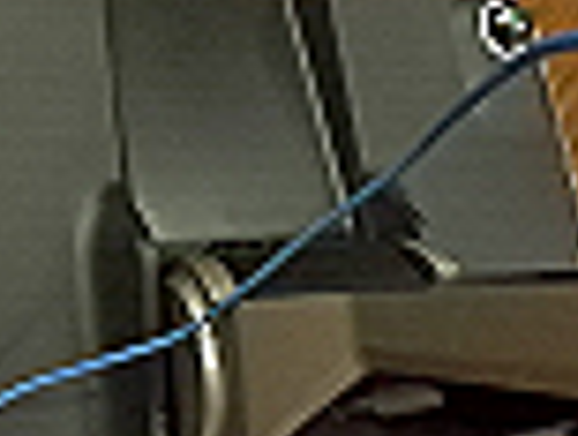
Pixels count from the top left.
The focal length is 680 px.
Input: Estimate how far from the lens point x=101, y=139 is.
A. 42.6 cm B. 126.6 cm C. 73.4 cm
Output: A. 42.6 cm
Input: What's the z-distance of point x=446, y=394 from the camera?
A. 20.3 cm B. 52.8 cm C. 32.8 cm
Output: C. 32.8 cm
Input: please estimate depth for point x=416, y=221
A. 19.5 cm B. 55.0 cm C. 32.8 cm D. 11.6 cm
Output: B. 55.0 cm
Input: Does point x=566, y=221 lie farther from the camera than point x=213, y=357?
A. No B. Yes
Output: B. Yes
